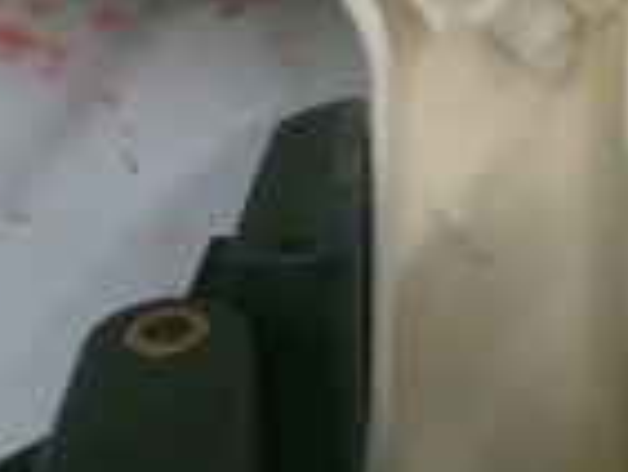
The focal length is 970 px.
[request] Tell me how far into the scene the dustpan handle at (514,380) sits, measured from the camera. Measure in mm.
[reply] Approximately 92mm
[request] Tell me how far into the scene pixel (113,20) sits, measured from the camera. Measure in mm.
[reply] Approximately 108mm
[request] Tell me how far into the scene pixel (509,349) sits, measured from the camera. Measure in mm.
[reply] Approximately 92mm
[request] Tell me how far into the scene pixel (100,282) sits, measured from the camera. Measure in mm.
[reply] Approximately 111mm
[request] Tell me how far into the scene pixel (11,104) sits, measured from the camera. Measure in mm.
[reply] Approximately 109mm
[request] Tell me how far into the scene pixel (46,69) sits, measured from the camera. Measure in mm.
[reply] Approximately 109mm
